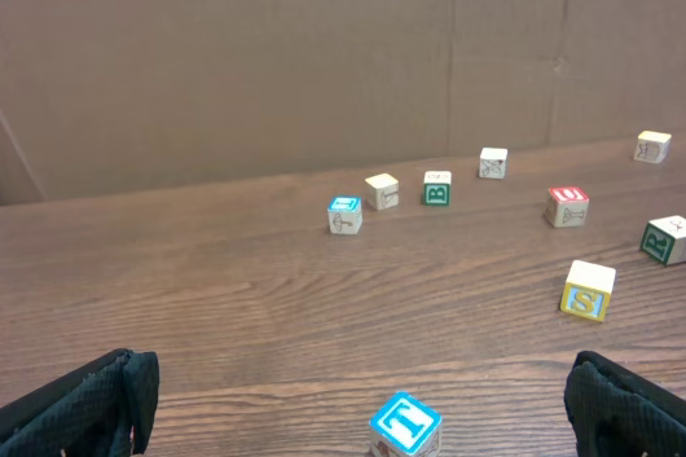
Approach-axis distance from fingertips to the pale cube at 566,211, please. Give it in cm. Around 31.6 centimeters.
How far is it from the fingertips to the blue-faced cube at 404,423, in cm? Around 15.6 centimeters.
From the tips of the fingers, how far is it to the green-marked cube at 436,178, in cm? Around 42.2 centimeters.
The pale cube at 566,211, left or right of the fingertips, and how much, in cm? Right: 22.4 centimeters.
